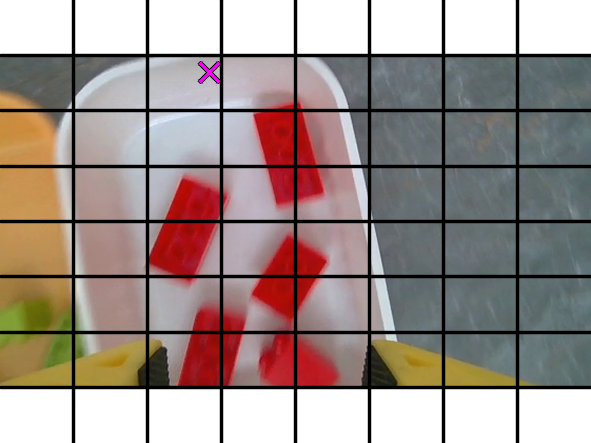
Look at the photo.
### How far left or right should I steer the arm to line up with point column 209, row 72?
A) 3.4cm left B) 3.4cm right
A) 3.4cm left

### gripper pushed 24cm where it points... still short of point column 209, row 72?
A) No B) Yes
A) No

